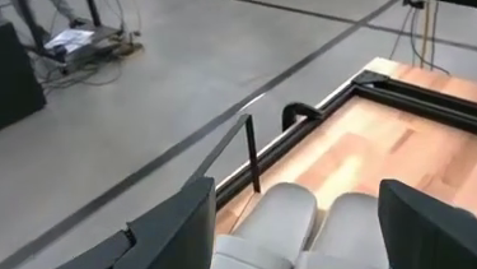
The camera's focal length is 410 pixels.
Does the end effector need a leftward or rightward shift to align with the slide at (255, 255)?
Options: right | left
left
The slide at (255, 255): how far in front of the fingers, along the direction the hand points?
Options: 0.90m | 0.49m | 0.27m
0.27m
Please report the up or down distance, in the wrist camera image, between the gripper's pointing line and the slide at (255, 255).
Options: up by 0.23m | down by 0.23m
down by 0.23m
